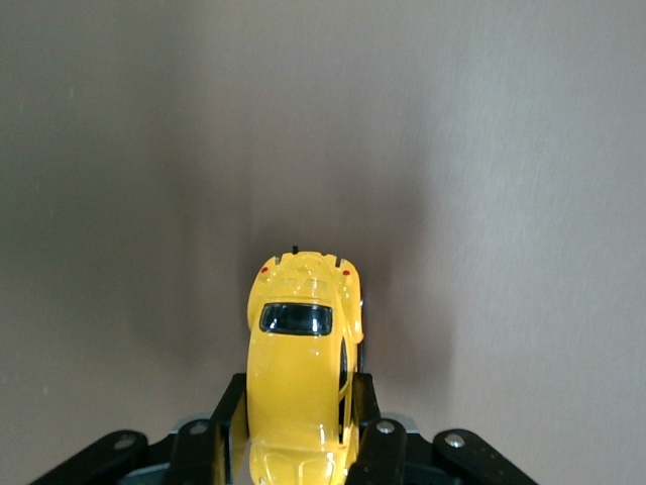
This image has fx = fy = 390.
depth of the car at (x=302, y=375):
5.2 inches
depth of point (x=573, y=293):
5.9 inches
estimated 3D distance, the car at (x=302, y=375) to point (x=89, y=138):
5.5 inches
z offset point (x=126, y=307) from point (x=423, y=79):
1.4 inches
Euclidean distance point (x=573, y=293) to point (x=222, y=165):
5.9 inches
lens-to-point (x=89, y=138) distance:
6.8 inches
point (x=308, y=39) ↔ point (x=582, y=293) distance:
5.7 inches
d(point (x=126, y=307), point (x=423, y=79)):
6.4 inches
